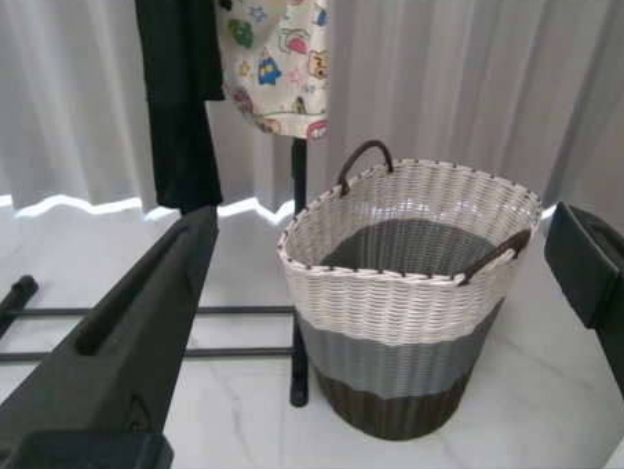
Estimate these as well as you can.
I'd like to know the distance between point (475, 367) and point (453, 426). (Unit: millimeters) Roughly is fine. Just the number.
178
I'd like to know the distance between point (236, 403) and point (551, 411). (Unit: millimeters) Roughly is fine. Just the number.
697
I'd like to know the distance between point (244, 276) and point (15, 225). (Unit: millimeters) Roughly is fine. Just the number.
727
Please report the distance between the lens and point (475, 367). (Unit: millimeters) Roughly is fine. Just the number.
1052
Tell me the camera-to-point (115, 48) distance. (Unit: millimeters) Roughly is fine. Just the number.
1274
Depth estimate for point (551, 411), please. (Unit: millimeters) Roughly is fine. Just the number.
957
